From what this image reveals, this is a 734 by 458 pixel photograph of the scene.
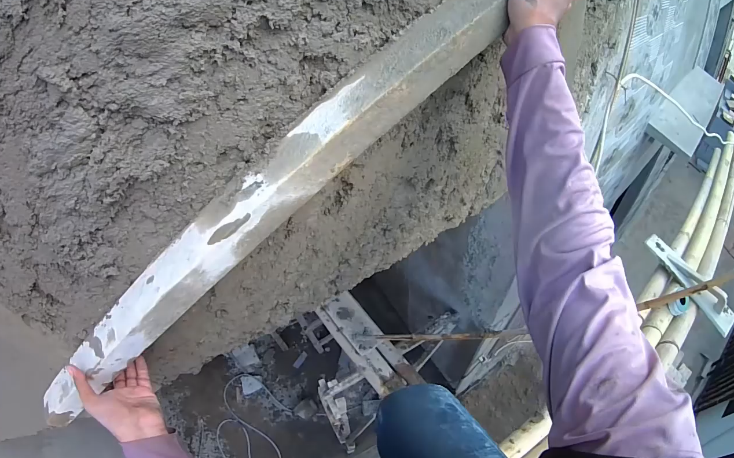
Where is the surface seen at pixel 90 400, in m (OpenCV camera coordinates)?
(-0.319, 0.214, 0.291)

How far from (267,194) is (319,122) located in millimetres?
78

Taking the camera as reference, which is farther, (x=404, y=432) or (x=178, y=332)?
(x=404, y=432)

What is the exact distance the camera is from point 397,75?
0.935ft

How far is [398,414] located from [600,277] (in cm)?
40.0

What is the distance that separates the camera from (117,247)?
0.295 metres

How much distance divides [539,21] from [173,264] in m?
0.422

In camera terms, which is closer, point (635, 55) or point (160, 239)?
point (160, 239)

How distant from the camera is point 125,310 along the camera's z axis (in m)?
0.321

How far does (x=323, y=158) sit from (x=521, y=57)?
0.693ft

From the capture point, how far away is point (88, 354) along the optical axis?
0.325 metres

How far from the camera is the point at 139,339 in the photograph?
322 millimetres

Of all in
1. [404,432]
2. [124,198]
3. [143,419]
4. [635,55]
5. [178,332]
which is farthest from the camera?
[635,55]

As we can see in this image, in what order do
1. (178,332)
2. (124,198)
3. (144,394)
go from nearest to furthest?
(124,198)
(144,394)
(178,332)

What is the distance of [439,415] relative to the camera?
1.714 feet

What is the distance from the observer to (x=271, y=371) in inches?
141.04

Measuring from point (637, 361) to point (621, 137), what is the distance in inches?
48.15

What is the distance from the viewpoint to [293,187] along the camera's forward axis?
0.302m

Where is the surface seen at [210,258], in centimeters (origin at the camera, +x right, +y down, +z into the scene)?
(-14.3, 2.9, 30.6)

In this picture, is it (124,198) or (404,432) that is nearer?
(124,198)

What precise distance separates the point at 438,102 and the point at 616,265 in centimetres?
27.7

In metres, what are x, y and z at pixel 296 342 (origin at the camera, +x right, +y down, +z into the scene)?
(-0.759, 1.270, 3.773)

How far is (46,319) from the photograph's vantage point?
29.5 cm
